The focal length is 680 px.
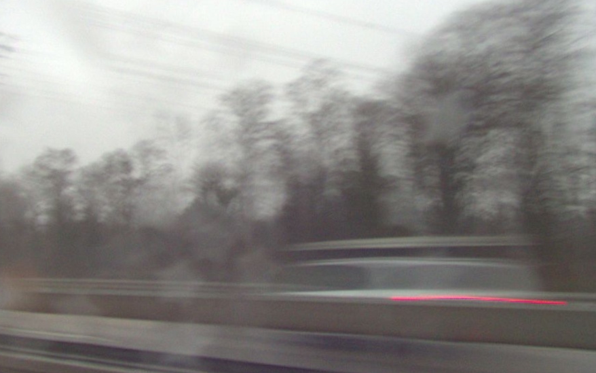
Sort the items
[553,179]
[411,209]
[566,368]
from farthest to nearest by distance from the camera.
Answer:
[411,209] > [553,179] > [566,368]

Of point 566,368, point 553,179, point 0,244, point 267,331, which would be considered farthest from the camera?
point 0,244

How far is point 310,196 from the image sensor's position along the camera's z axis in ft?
168

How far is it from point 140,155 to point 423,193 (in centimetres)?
4287

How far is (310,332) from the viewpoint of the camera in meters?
3.80

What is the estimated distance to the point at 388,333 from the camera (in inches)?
141

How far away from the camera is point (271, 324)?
4.04 metres

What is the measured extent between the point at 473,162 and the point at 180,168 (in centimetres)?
2300

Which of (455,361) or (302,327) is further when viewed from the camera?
(302,327)

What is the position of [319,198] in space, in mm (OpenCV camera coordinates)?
(1459, 882, 51391)

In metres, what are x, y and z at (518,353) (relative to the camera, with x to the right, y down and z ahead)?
(1.03, 0.77, 3.28)

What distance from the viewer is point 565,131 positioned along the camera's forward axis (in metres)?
35.2

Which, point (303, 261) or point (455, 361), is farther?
point (303, 261)

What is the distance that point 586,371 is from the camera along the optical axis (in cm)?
313

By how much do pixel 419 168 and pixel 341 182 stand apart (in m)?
20.5

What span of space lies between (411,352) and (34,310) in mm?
3301

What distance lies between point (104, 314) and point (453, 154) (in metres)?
46.6

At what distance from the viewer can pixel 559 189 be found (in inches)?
1556

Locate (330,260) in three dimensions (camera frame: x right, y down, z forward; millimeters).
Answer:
(178, 410, 3836)

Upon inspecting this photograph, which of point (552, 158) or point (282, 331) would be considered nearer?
point (282, 331)

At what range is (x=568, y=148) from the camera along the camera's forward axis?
39.0 meters

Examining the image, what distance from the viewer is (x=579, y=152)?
38716mm

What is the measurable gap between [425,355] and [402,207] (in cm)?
3568
